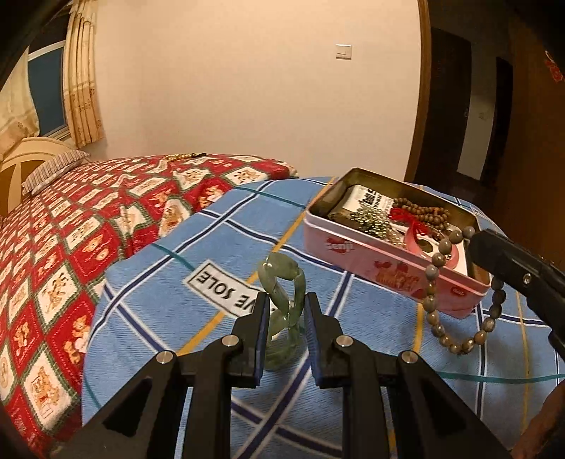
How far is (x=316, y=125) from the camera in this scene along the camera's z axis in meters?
1.147

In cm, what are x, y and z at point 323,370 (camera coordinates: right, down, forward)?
(1.3, 4.3, 6.5)

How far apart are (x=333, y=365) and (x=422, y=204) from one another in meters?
0.272

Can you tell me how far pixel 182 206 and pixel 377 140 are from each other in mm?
1162

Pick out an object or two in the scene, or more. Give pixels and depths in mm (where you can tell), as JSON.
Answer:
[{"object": "green jade bracelet", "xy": [283, 279]}, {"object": "blue checked blanket", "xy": [212, 247], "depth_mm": 214}, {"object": "red patterned quilt", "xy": [71, 230]}, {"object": "open pink tin", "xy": [371, 261], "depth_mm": 183}]

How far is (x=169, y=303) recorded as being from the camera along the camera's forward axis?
15.9 cm

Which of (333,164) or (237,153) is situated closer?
(333,164)

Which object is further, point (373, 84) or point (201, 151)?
point (201, 151)

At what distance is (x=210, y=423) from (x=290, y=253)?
0.188 m

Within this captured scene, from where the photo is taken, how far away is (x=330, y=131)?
1.141 m

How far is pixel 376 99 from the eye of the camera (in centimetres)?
92.3

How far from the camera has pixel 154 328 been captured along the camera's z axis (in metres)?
0.139

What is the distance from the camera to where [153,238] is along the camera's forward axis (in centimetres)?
25.5

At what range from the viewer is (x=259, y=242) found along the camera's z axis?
230mm

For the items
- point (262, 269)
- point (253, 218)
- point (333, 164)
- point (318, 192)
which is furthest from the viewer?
point (333, 164)

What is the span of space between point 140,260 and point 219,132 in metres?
1.481

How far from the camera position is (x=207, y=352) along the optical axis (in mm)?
68

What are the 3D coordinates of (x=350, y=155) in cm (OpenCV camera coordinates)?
(39.3, -53.1, 119.4)
